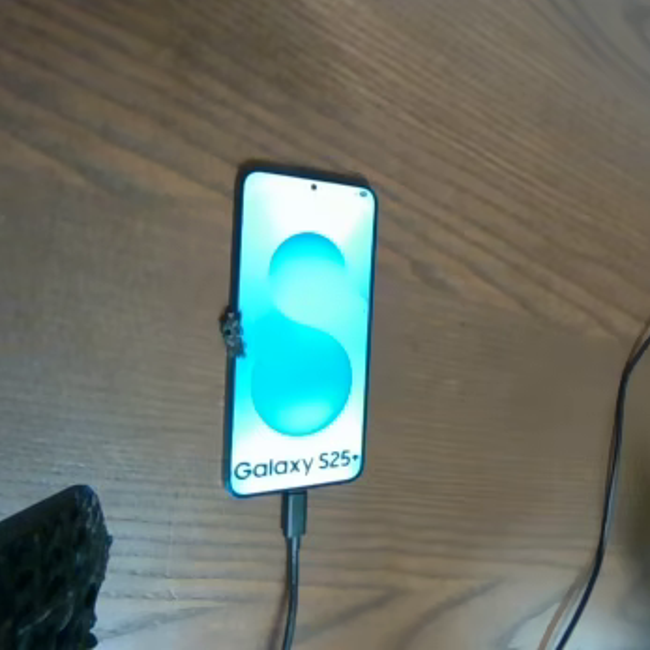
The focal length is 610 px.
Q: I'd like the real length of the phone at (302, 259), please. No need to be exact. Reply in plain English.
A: Around 16cm long.
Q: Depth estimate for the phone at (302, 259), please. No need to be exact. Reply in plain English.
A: I'd estimate 30cm.
